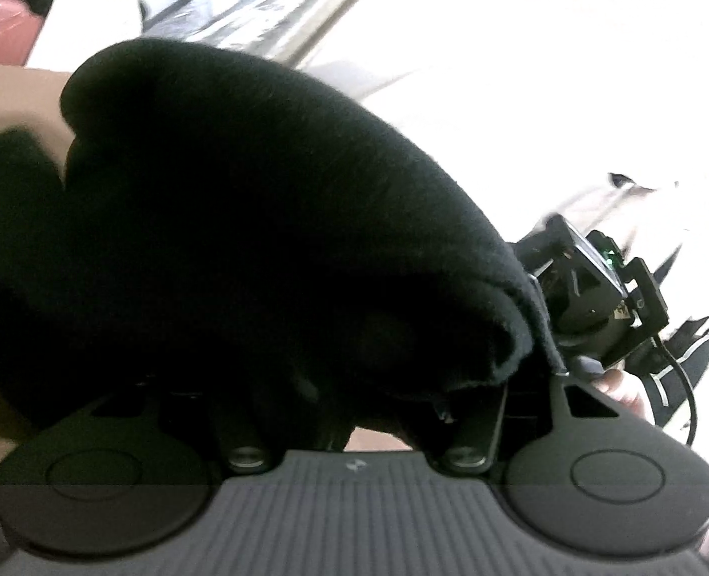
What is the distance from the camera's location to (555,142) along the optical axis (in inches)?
56.13

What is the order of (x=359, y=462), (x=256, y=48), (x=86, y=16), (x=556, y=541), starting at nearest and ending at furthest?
(x=556, y=541), (x=359, y=462), (x=86, y=16), (x=256, y=48)

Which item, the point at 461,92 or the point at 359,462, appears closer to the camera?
the point at 359,462

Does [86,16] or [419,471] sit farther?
[86,16]

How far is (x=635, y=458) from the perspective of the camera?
52 millimetres

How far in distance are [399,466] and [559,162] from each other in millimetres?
1780

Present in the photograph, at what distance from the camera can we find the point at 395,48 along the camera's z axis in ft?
4.481

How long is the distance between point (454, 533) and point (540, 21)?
6.462 feet

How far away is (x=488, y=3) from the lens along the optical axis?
1.254m

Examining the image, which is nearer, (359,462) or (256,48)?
(359,462)

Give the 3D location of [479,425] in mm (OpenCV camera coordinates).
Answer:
(27, 30, 74)

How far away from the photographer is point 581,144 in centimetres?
141.2

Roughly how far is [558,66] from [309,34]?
1128 millimetres

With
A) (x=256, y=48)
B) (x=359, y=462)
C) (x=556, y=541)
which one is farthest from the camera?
(x=256, y=48)

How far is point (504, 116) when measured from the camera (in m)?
1.400

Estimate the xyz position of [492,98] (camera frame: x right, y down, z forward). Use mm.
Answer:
(606, -826, 1409)

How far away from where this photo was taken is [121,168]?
79 mm

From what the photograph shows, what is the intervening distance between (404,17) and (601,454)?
1752 millimetres

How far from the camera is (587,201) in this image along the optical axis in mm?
1412

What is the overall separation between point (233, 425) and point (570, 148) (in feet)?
5.965

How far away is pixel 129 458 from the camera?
2.19 inches

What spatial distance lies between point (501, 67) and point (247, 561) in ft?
5.846

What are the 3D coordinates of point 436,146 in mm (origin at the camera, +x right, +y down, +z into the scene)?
(282, -488, 1207)
